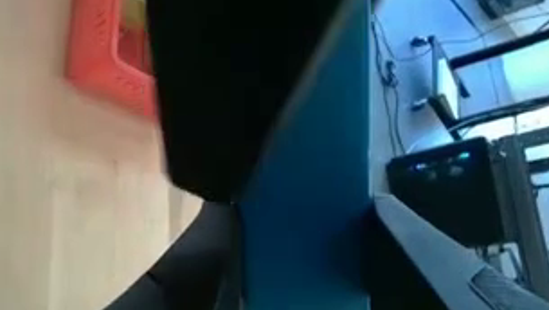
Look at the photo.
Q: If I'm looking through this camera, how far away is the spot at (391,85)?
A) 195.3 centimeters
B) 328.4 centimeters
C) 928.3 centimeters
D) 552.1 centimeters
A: B
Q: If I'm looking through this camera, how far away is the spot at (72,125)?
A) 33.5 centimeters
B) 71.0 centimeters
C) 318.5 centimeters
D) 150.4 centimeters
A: A
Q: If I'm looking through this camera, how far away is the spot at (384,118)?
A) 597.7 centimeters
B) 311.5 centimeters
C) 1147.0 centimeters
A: B
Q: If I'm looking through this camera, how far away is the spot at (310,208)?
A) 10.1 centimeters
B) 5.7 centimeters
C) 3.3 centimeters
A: A
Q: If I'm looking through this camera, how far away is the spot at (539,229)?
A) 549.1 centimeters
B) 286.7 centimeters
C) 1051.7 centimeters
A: B
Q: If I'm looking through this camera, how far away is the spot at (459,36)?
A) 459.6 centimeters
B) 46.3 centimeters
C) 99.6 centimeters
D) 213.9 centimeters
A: A
